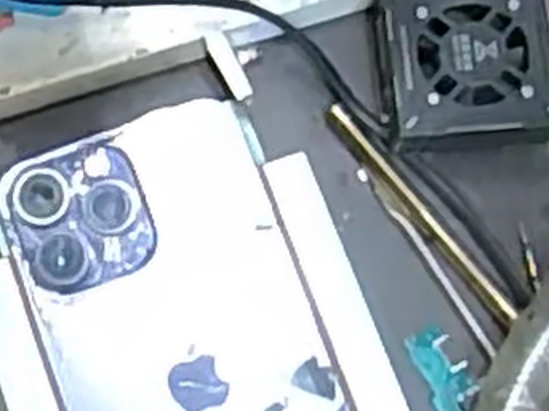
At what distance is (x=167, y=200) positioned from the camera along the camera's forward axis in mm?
328

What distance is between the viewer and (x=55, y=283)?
318 millimetres

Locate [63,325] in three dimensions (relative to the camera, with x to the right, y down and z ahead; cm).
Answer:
(-6.1, 3.5, 32.0)

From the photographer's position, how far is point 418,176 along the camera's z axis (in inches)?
15.87

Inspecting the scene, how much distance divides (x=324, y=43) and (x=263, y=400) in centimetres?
15.2

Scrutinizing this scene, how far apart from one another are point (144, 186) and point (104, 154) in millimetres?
16

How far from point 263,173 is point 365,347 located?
0.059 m

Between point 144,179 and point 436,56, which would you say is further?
point 436,56

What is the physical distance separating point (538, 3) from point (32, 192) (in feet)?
0.616

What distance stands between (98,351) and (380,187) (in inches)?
5.19

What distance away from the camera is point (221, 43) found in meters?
0.391

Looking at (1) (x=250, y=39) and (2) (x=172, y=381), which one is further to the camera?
(1) (x=250, y=39)

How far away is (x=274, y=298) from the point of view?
1.069ft

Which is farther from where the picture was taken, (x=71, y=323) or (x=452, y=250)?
(x=452, y=250)

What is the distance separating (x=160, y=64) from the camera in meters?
0.398

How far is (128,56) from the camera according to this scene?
0.386 metres

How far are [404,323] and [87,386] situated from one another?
128mm

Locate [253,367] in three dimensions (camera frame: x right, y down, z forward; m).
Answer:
(-0.006, 0.047, 0.321)

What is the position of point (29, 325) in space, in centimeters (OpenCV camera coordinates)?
(-7.1, 3.5, 31.9)

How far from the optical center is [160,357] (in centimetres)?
32.0

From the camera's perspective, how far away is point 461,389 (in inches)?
15.45
